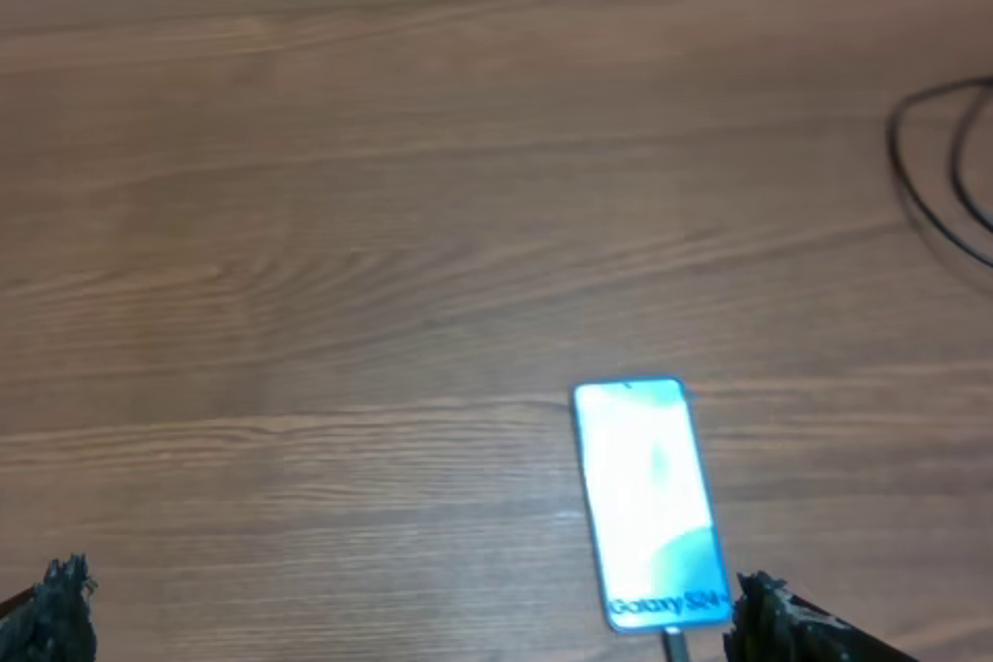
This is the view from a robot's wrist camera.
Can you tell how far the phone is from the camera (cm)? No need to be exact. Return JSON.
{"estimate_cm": 42}
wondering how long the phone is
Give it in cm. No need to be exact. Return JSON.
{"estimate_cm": 16}
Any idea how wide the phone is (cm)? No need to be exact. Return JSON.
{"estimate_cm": 8}
